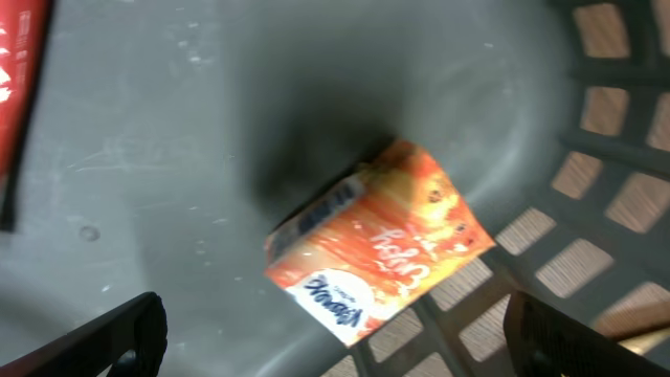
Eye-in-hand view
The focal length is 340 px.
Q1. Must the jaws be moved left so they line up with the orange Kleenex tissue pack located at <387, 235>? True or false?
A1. False.

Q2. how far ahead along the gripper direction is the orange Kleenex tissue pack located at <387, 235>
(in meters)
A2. Approximately 0.028 m.

